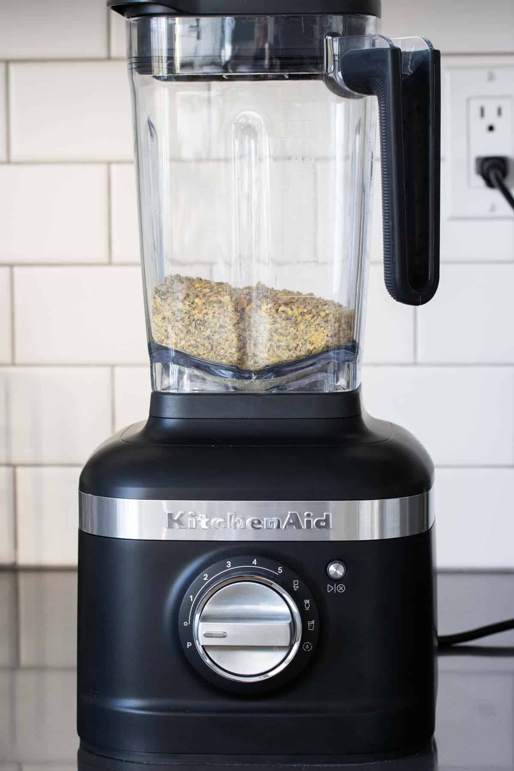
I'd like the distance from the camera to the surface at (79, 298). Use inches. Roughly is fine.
43 inches

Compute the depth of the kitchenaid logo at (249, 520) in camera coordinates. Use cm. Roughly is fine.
71 centimetres

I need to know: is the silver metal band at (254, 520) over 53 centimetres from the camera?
yes

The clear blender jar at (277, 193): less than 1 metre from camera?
yes

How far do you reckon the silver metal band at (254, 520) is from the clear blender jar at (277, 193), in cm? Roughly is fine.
20 centimetres

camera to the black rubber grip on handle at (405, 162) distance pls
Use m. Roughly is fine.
0.72 metres

